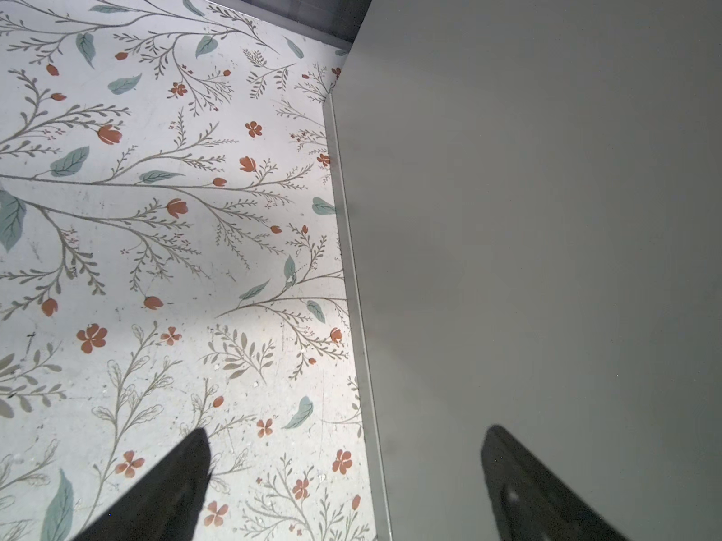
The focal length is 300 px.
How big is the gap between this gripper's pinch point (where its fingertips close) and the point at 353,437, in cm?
17.6

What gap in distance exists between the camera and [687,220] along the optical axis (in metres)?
0.10

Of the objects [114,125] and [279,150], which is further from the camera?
[279,150]

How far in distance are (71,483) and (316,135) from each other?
323 mm

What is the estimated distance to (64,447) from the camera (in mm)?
172

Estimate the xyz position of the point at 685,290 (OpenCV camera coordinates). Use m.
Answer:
(0.097, 0.006, 0.096)

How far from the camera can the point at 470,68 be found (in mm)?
166

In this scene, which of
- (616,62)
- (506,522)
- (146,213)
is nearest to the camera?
(506,522)

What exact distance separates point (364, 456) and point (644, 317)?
0.706 feet

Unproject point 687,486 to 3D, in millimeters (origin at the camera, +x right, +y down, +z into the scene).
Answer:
(99, 61, 97)

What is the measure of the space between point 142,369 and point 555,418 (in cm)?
24.0

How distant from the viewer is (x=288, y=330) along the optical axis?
0.830ft

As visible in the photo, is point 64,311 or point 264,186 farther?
point 264,186

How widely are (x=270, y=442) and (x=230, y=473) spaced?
0.03 metres

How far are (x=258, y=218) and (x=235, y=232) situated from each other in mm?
25

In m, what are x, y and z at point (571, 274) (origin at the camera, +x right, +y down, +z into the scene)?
(0.083, 0.001, 0.124)

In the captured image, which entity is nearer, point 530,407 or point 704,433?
point 704,433

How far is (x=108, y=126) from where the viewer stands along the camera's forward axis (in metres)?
0.23

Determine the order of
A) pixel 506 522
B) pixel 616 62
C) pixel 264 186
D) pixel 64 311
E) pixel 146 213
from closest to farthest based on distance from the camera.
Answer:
1. pixel 506 522
2. pixel 616 62
3. pixel 64 311
4. pixel 146 213
5. pixel 264 186

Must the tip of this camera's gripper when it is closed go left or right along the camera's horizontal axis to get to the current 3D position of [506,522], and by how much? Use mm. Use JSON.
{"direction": "right", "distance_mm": 45}

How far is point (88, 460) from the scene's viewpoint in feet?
0.57

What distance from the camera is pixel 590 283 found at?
0.389 ft

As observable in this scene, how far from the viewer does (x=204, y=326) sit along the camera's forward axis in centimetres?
22.5

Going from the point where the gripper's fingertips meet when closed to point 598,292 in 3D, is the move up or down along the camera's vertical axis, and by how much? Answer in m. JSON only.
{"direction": "up", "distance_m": 0.043}

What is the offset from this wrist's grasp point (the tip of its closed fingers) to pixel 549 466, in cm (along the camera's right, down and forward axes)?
(8.5, 2.7, 3.8)

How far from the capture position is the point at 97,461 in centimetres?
17.7

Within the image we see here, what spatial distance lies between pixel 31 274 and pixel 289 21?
1.180ft
